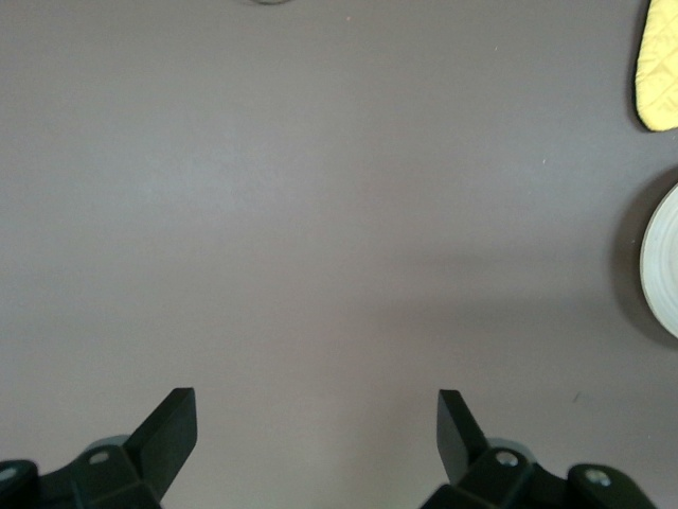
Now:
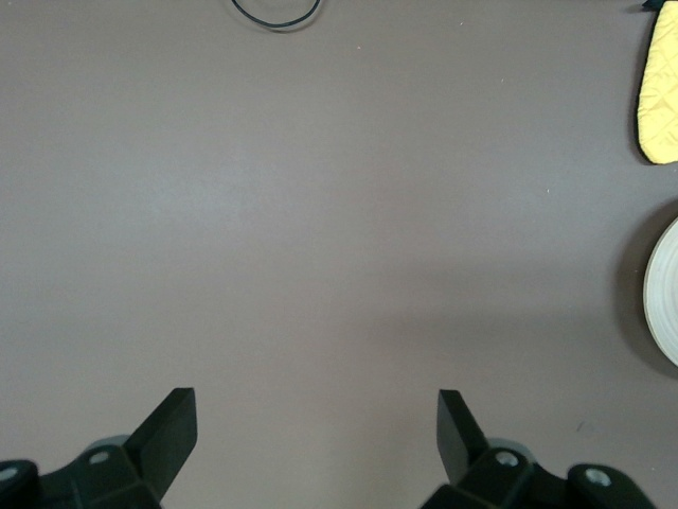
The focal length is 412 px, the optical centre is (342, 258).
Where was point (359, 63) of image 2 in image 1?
[349, 34]
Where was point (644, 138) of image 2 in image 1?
[642, 104]
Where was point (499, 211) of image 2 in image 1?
[494, 183]
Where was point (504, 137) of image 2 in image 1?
[498, 107]
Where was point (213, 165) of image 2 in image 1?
[204, 144]
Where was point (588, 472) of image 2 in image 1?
on the gripper
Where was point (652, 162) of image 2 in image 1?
[650, 130]
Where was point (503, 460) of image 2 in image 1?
on the gripper
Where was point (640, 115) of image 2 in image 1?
[638, 80]
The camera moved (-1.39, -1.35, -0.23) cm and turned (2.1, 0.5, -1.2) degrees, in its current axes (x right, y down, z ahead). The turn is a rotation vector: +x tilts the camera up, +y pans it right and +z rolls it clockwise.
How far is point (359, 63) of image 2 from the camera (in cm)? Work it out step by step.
Same point in image 1: (349, 34)
Lens distortion: small
Corrected for the turn = (349, 34) rotated by (-2.1, -0.5, 1.2) degrees = (350, 53)
Parallax in y = 53 - 63 = -10 px
Pixels from centre = 53 - 258 = -205 px
Depth = (focal length * move down - pixels from centre * move ahead) / parallax = (412 * (-1.35) - (-205) * (-0.23)) / (-10) = (-556.2 - 47.15) / (-10) = -603.35 / (-10) = 60.3 cm
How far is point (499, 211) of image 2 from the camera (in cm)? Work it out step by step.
Same point in image 1: (494, 183)
Lens distortion: small
Corrected for the turn = (494, 183) rotated by (-2.1, -0.5, 1.2) degrees = (490, 202)
Parallax in x = 490 - 499 = -9 px, too small to triangulate
Depth: about 62.8 cm
